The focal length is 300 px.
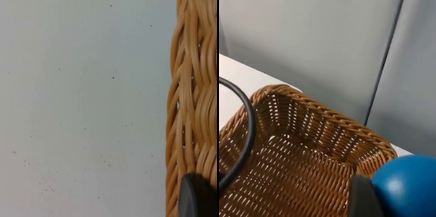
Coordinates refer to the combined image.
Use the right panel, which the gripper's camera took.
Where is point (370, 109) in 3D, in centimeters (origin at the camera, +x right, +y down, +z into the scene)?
(8.6, 0.3, 60.9)

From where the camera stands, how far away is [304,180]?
46.2cm

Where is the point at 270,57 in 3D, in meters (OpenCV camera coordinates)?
(-0.129, -0.115, 0.673)

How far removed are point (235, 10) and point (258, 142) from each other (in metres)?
0.314

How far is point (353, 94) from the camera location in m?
0.608

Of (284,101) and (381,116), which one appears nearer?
(284,101)

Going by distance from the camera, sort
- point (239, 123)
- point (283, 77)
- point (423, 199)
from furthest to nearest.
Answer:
1. point (283, 77)
2. point (239, 123)
3. point (423, 199)

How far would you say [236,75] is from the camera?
0.608m

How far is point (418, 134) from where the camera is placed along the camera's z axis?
0.593 metres

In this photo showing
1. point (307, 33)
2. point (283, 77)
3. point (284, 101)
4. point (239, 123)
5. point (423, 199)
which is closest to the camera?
point (423, 199)

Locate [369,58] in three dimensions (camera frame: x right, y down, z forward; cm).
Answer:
(7.3, -8.7, 52.9)

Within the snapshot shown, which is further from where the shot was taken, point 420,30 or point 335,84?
point 335,84

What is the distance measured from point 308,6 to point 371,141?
0.869 ft

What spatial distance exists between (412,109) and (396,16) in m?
0.180

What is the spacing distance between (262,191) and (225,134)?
11.2 centimetres

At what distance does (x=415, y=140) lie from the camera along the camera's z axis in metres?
0.608

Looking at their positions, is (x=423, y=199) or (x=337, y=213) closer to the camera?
(x=423, y=199)

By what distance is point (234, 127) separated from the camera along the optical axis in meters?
0.394

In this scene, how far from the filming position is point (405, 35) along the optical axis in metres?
0.464

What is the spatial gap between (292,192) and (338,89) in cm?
25.2

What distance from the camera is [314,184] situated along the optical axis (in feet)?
1.508

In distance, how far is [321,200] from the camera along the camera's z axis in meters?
0.446

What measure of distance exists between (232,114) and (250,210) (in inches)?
7.67
